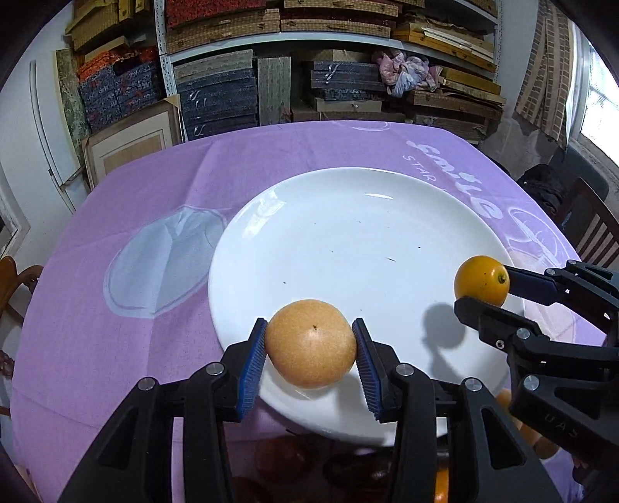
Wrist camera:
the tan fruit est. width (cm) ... 3.9
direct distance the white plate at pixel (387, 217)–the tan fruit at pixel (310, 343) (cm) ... 18.4
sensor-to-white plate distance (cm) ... 23.9
